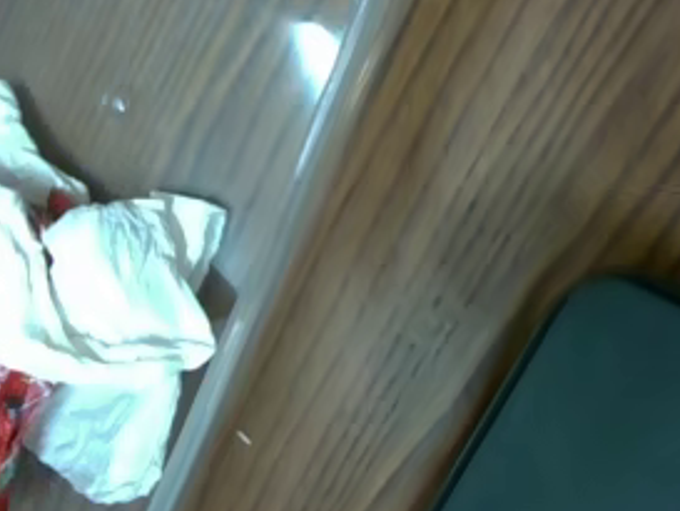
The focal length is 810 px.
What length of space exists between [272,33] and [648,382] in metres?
0.164

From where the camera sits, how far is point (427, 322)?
0.274 metres

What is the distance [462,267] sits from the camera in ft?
0.882

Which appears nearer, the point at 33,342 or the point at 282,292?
the point at 33,342

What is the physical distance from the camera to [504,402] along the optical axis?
0.881ft

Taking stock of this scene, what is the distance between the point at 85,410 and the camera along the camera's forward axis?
28.4 cm

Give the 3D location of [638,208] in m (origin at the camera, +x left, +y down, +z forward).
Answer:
(-0.092, -0.015, 0.256)

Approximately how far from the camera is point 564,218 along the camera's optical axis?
26.0cm

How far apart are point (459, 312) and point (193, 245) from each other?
0.301ft

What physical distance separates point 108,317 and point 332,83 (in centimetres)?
10.4

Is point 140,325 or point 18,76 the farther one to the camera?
point 18,76

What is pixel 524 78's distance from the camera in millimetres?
256

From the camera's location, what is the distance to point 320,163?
271 mm

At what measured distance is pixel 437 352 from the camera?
275 millimetres

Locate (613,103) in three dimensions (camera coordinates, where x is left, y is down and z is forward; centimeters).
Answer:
(-8.3, -4.7, 25.2)

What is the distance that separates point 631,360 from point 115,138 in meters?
0.188

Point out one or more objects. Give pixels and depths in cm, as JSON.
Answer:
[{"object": "napkin", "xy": [90, 325], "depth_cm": 25.8}]
